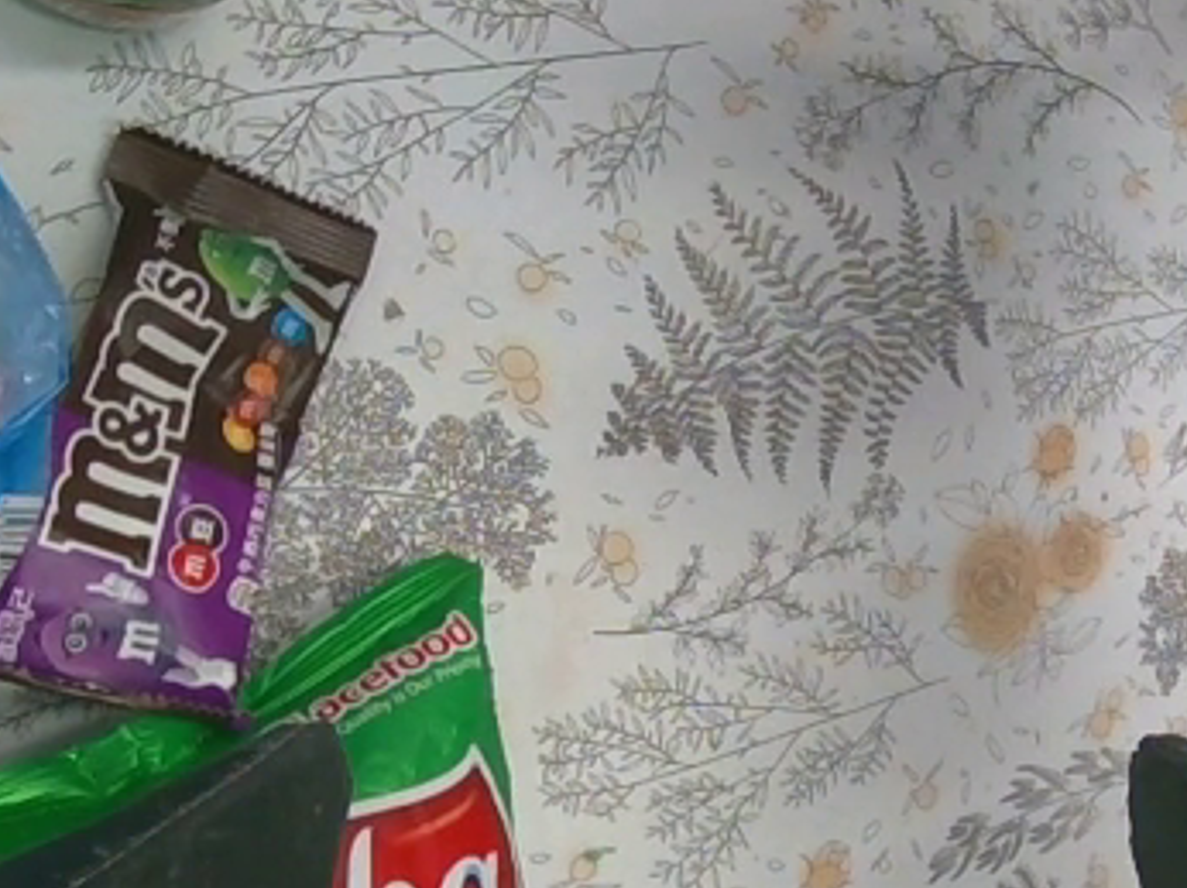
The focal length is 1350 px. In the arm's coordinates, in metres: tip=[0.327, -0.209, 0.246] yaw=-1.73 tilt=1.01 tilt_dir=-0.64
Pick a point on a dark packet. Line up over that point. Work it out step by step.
Dark packet: pixel (128, 594)
Going straight down, the gripper lands at: (245, 654)
Error right in the picture: about -0.026 m
Error up in the picture: about 0.014 m
Picture right, in the arm's axes = (cos(yaw), sin(yaw)) = (cos(-1.73), sin(-1.73)) = (-0.159, -0.987)
Picture up, in the arm's axes = (-sin(yaw), cos(yaw)) = (0.987, -0.159)
Move = error right * picture right + error up * picture up = -0.026 * (-0.159, -0.987) + 0.014 * (0.987, -0.159) = (0.018, 0.023) m
New position = tip + move = (0.327, -0.209) + (0.018, 0.023) = (0.345, -0.186) m
Length of the move = sqrt(0.018^2 + 0.023^2) = 0.029 m
Lined up before the move (within 0.02 m)? 0.029 >= 0.02, so no
